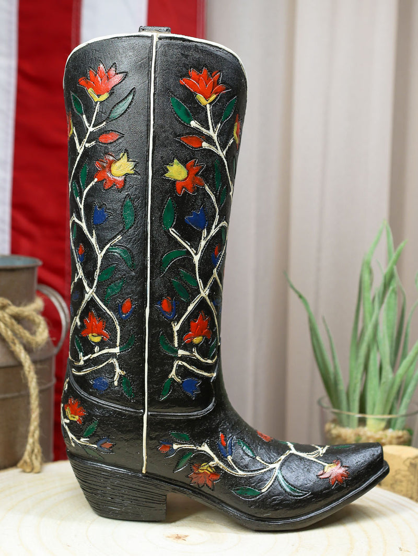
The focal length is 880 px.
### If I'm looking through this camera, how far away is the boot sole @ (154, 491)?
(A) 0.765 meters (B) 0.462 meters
B

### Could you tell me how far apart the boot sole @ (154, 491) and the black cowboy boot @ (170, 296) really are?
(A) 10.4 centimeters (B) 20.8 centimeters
A

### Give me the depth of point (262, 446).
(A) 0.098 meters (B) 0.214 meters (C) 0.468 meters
C

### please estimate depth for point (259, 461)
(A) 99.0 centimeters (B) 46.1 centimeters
B

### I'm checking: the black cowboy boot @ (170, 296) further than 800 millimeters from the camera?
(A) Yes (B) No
B

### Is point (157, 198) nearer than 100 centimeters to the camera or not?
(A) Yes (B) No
A

